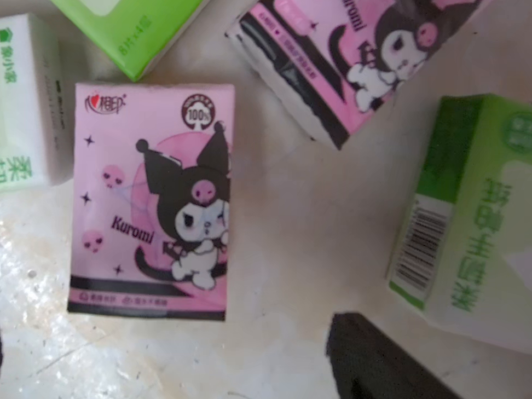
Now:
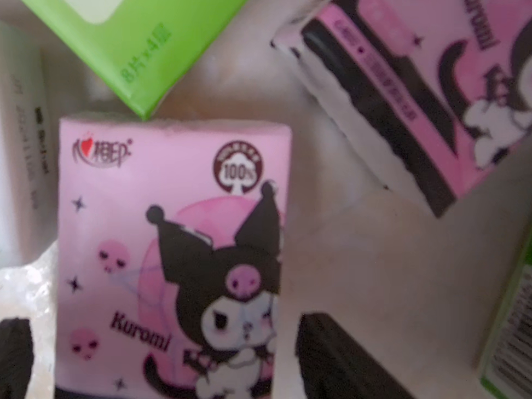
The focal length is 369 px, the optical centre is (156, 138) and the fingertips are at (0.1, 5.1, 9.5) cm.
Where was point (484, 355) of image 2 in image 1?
[391, 266]
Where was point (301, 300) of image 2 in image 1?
[255, 227]
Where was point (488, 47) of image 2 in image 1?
[359, 29]
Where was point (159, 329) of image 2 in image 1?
[145, 228]
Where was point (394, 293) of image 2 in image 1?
[323, 219]
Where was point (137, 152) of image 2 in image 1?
[129, 103]
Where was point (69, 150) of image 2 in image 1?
[82, 104]
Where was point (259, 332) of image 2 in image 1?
[216, 228]
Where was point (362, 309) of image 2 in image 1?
[300, 234]
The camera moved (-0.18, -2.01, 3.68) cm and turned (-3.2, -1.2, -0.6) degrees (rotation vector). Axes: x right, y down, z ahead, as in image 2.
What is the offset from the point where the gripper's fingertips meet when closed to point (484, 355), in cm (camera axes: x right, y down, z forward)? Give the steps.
In image 1: (391, 266)
Lens distortion: small
Corrected for the turn = (391, 266) rotated by (3.2, 1.2, 0.6) degrees = (396, 247)
Disparity in y = 247 - 355 = -108 px
Pixels from centre = 247 - 138 = 109 px
Depth = (focal length × move down - pixels from centre × move ahead) / disparity = (369 × (-2.01) - 109 × 3.68) / (-108) = (-741.69 - 401.12) / (-108) = -1142.81 / (-108) = 10.6 cm
Right of the camera ≈ 9.4 cm
Down from the camera ≈ 5.8 cm
From the fingertips = (right, down, depth) - fingertips = (9.4, 5.8, 10.6) - (0.1, 5.1, 9.5) = (9.3, 0.7, 1.1) cm
Is that point where the fingertips would close? no
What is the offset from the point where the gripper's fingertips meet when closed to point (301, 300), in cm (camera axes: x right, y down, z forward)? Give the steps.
In image 1: (255, 227)
Lens distortion: small
Corrected for the turn = (255, 227) rotated by (3.2, 1.2, 0.6) degrees = (261, 207)
Disparity in y = 207 - 300 = -93 px
Pixels from centre = 207 - 138 = 69 px
Depth = (focal length × move down - pixels from centre × move ahead) / disparity = (369 × (-2.01) - 69 × 3.68) / (-93) = (-741.69 - 253.92) / (-93) = -995.61 / (-93) = 10.7 cm
Right of the camera ≈ 4.2 cm
Down from the camera ≈ 4.4 cm
From the fingertips = (right, down, depth) - fingertips = (4.2, 4.4, 10.7) - (0.1, 5.1, 9.5) = (4.1, -0.7, 1.2) cm
Is that point where the fingertips would close? maybe
